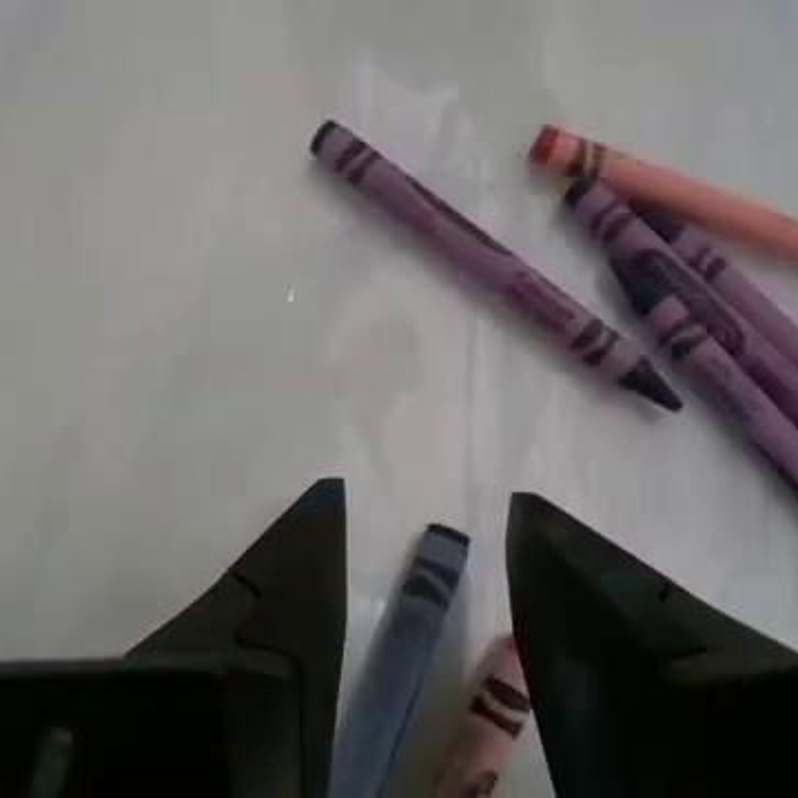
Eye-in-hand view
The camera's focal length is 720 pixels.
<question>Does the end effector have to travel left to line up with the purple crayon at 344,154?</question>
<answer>yes</answer>
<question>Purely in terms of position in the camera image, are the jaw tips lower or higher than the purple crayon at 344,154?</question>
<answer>lower</answer>
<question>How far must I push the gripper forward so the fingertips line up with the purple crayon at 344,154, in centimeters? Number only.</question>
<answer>6</answer>
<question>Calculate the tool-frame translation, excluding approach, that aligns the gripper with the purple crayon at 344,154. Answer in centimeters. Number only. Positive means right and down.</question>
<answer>-1, -5</answer>
